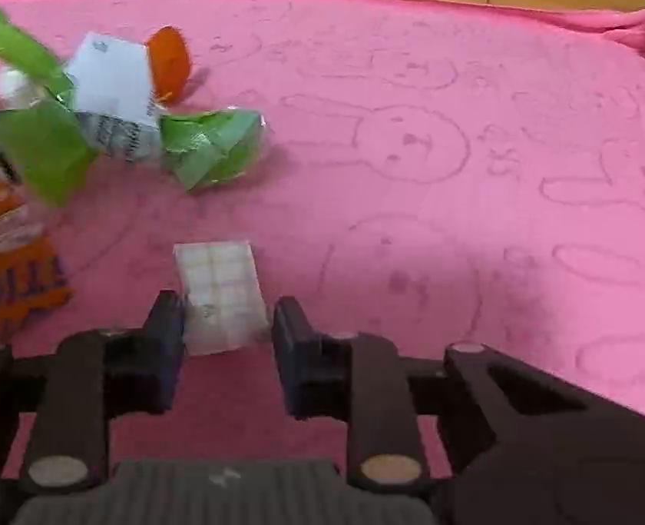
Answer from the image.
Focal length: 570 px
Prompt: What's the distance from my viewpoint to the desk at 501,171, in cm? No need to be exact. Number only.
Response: 27

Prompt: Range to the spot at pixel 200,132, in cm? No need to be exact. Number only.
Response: 21

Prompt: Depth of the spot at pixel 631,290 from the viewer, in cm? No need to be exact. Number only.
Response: 21

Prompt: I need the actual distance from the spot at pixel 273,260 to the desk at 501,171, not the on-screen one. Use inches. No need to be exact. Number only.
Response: 5

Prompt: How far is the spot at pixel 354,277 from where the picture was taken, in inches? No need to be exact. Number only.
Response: 8

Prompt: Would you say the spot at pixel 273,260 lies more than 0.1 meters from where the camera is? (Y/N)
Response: Y.

